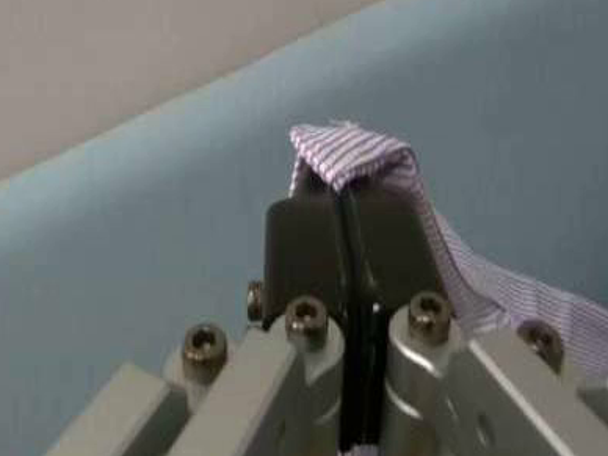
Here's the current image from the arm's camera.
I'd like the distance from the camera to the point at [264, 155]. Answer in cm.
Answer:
55.9 centimetres.
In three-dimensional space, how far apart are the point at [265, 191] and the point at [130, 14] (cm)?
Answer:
23.4 centimetres.
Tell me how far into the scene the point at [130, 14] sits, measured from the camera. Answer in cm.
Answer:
59.8 centimetres.
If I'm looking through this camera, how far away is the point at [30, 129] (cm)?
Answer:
61.8 centimetres.
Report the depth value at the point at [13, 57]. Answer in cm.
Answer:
58.6 centimetres.
